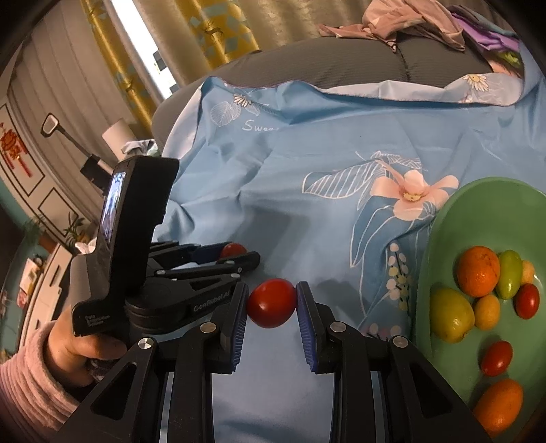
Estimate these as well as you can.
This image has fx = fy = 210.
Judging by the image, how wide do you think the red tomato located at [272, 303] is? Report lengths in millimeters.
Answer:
29 millimeters.
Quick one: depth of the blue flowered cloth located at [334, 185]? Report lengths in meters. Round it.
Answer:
0.22 meters.
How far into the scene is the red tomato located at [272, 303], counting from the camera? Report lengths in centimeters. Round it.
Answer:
11 centimeters.
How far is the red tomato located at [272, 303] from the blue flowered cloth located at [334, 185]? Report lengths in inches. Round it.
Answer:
6 inches.
